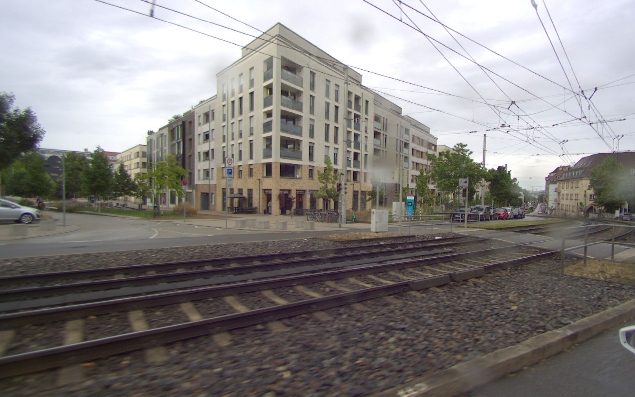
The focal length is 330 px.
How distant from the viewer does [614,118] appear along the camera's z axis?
14.2 m

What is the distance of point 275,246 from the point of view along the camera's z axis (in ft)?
35.2

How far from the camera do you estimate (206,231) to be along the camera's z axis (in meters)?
16.0

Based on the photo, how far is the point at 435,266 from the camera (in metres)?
8.01

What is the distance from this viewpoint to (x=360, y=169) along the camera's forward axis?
53.5 meters

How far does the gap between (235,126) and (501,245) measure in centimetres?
3830

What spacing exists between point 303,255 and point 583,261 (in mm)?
7054

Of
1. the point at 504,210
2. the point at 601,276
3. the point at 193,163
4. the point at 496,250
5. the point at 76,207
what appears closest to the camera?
the point at 601,276

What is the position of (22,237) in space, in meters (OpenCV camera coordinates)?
(-11.50, 1.34, 12.60)

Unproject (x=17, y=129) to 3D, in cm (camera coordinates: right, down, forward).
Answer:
(-1951, -444, 2098)

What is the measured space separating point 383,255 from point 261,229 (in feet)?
32.0

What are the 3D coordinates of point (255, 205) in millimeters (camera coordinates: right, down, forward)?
(-7926, 567, 39751)

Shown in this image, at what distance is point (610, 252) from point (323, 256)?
26.4 feet

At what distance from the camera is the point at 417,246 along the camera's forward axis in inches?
429

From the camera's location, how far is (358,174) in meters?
53.0

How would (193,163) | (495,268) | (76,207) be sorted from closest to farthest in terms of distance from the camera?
(495,268)
(76,207)
(193,163)

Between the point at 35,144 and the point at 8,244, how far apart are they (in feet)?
51.0

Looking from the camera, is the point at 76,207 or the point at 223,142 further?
the point at 223,142

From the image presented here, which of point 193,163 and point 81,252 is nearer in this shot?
point 81,252

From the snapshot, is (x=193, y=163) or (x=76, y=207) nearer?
(x=76, y=207)

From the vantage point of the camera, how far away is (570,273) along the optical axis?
6468 millimetres

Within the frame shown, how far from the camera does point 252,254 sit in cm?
903

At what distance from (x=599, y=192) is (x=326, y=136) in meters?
75.7
